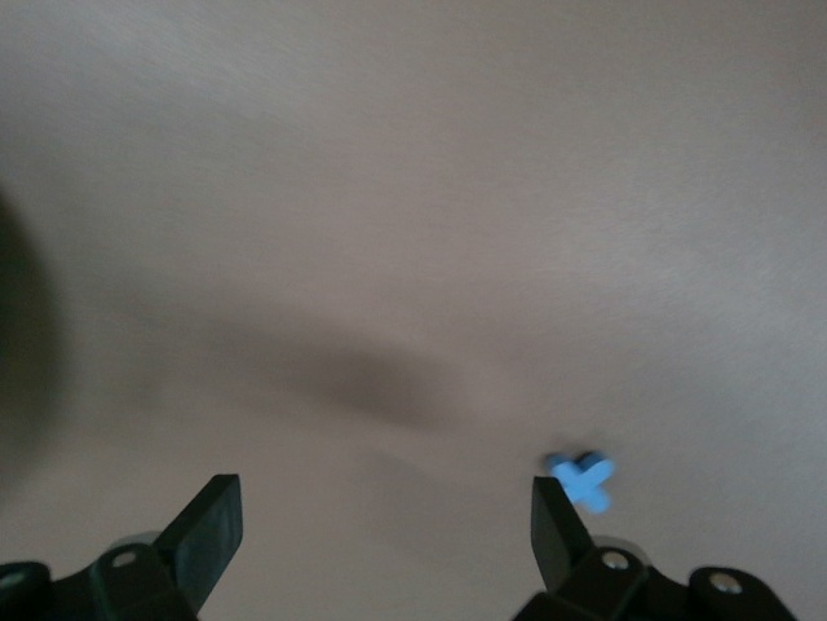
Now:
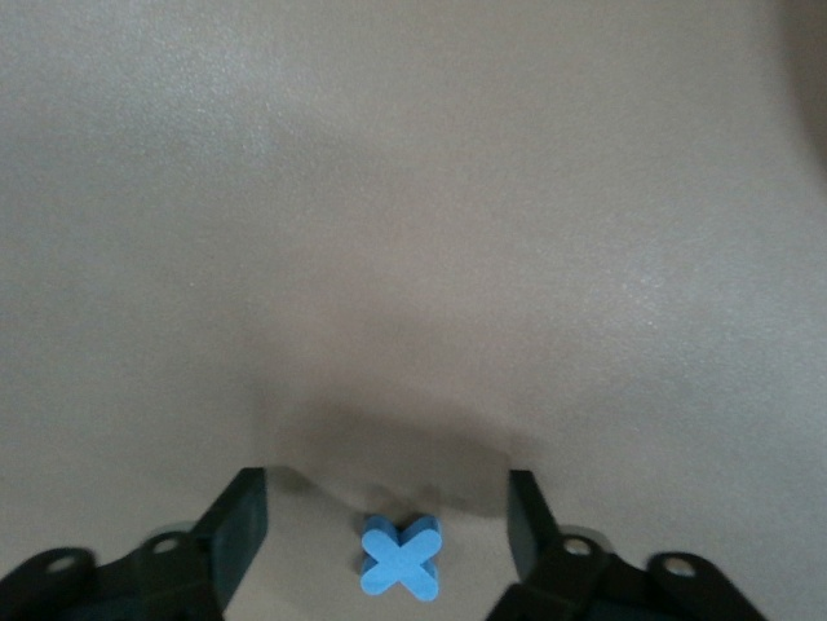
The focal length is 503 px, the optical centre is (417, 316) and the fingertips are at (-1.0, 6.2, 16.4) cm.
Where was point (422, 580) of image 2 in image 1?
[597, 497]
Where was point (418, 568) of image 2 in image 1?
[593, 489]
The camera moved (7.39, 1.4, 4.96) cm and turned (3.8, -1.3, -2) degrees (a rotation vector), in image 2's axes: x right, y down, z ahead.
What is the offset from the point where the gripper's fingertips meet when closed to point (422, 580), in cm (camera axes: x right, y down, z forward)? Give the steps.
Same point in image 1: (597, 497)
Lens distortion: small
Corrected for the turn = (597, 497) rotated by (-3.8, 1.3, 2) degrees = (608, 544)
Parallax in x = 608 − 422 = 186 px
Pixels from centre = 608 − 417 = 191 px
Depth = (focal length × move right − pixels from centre × move ahead) ÷ parallax = (503 × 7.39 − 191 × 4.96) ÷ 186 = (3717.17 − 947.36) ÷ 186 = 2769.81 ÷ 186 = 14.9 cm
Right of the camera = (x − centre x) × depth ÷ focal length = (422 − 417) × 14.9 ÷ 503 = 0.1 cm
Down from the camera = (y − centre y) × depth ÷ focal length = (580 − 316) × 14.9 ÷ 503 = 7.8 cm
Offset = (right, down, depth) − fingertips = (0.1, 7.8, 14.9) − (-1.0, 6.2, 16.4) = (1.1, 1.6, -1.5) cm
Between the fingers? maybe
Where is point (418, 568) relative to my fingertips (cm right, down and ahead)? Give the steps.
Same point in image 1: (593, 489)
Lens distortion: small
Corrected for the turn = (593, 489) rotated by (-3.8, 1.3, 2) degrees = (604, 535)
Parallax in x = 604 − 418 = 186 px
Pixels from centre = 604 − 417 = 187 px
Depth = (focal length × move right − pixels from centre × move ahead) ÷ parallax = (503 × 7.39 − 187 × 4.96) ÷ 186 = (3717.17 − 927.52) ÷ 186 = 2789.65 ÷ 186 = 15.0 cm
Right of the camera = (x − centre x) × depth ÷ focal length = (418 − 417) × 15.0 ÷ 503 = 0.0 cm
Down from the camera = (y − centre y) × depth ÷ focal length = (568 − 316) × 15.0 ÷ 503 = 7.5 cm
Offset = (right, down, depth) − fingertips = (0.0, 7.5, 15.0) − (-1.0, 6.2, 16.4) = (1.0, 1.3, -1.4) cm
Between the fingers? maybe
